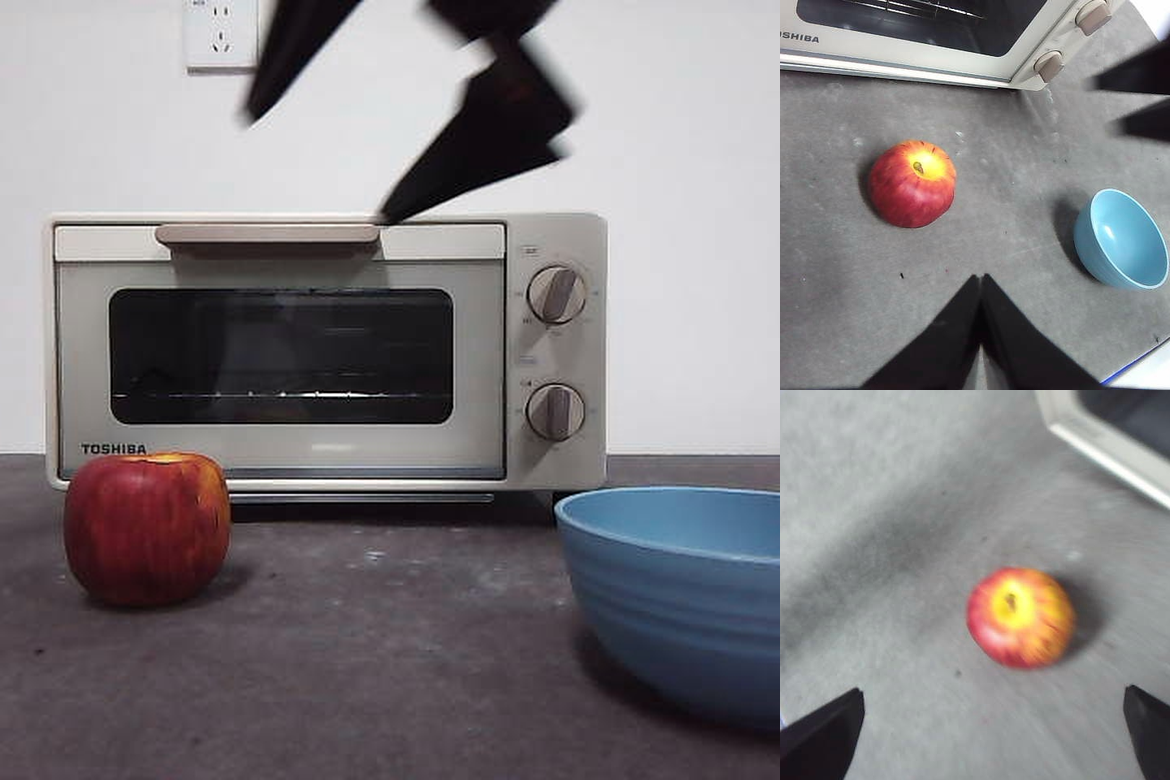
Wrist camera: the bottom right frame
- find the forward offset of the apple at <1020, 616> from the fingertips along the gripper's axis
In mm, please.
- Around 137 millimetres to go.
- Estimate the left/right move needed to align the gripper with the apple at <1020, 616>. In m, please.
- Maybe 0.017 metres to the right.
